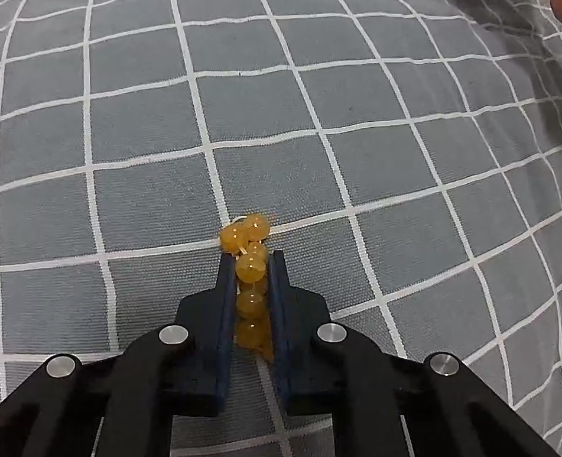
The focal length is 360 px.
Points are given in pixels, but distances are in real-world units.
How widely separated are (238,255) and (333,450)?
7.8 cm

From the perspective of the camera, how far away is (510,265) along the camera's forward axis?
0.146 m

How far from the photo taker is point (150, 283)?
0.120 meters

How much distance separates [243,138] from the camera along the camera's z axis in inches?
5.59

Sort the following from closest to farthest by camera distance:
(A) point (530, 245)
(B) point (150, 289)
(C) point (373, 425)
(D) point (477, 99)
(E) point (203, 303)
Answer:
(C) point (373, 425) < (E) point (203, 303) < (B) point (150, 289) < (A) point (530, 245) < (D) point (477, 99)

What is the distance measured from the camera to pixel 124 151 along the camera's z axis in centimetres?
13.3

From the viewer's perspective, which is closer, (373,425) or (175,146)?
(373,425)

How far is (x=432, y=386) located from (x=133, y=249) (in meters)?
0.105

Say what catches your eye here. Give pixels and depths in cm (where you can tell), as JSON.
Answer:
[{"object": "checked bedspread", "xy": [76, 58], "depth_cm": 14.3}, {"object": "amber bead bracelet", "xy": [250, 265]}]

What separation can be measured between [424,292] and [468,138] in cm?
8.8

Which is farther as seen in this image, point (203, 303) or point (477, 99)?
point (477, 99)

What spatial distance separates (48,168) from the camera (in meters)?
0.126

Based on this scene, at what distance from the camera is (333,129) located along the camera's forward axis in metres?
0.151

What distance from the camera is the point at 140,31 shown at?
6.00 inches

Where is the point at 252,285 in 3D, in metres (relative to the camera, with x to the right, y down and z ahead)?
(-0.009, 0.018, 0.112)

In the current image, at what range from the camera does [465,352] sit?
0.419 feet

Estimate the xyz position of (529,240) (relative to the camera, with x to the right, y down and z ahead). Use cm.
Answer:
(12.7, 1.1, 15.4)

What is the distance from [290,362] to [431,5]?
0.800 ft
